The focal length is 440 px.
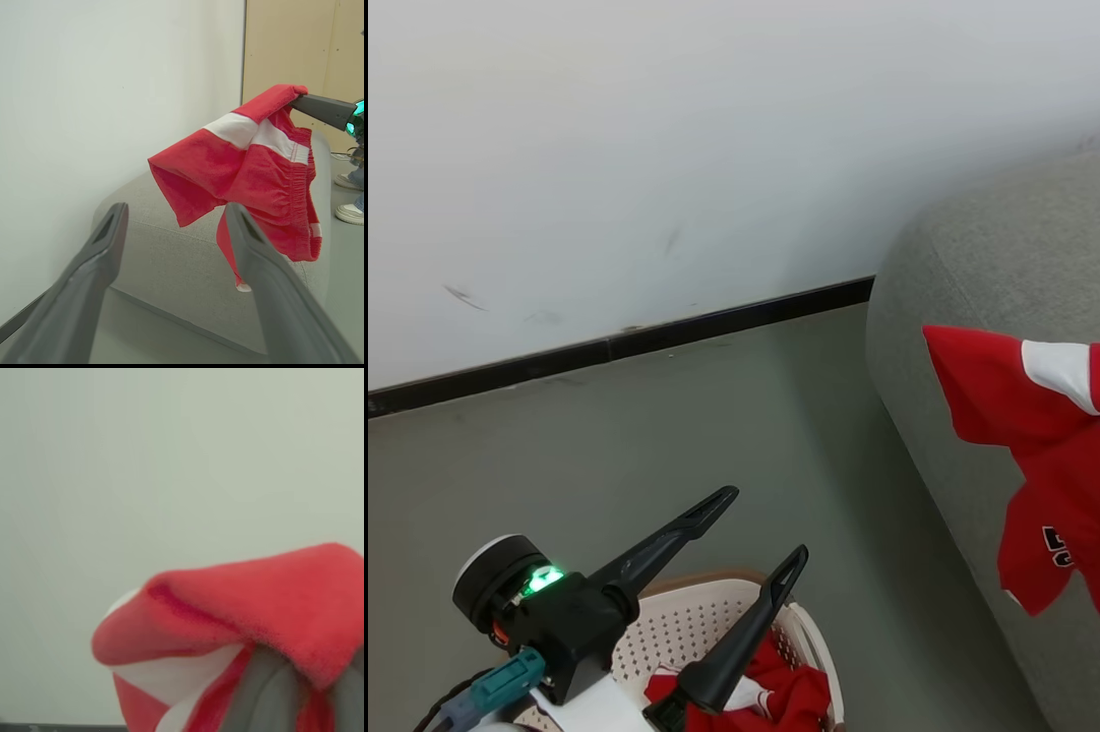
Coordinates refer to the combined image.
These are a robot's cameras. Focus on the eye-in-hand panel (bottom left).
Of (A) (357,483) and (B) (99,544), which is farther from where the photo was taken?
(B) (99,544)

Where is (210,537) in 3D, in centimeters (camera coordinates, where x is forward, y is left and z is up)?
(80.2, -5.1, 2.5)

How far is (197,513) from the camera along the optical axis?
0.798 metres

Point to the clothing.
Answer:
(294,600)

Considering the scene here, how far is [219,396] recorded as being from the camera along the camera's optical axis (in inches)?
28.82

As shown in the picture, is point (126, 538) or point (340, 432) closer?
point (340, 432)

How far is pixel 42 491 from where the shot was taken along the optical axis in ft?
2.914

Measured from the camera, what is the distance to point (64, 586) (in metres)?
0.930

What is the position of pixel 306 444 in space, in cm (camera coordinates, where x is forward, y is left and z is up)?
(70.1, -19.9, 17.4)

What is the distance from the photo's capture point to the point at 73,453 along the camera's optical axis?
2.785 ft

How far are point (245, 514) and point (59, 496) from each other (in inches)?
13.46

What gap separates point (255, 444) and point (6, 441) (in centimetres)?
44.7

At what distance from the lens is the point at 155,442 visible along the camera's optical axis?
31.15 inches

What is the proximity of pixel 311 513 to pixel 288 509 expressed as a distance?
0.137 ft

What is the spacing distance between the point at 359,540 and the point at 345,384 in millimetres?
242

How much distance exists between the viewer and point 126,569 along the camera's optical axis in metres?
0.874

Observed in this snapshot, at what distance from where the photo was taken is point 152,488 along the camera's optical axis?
2.677ft
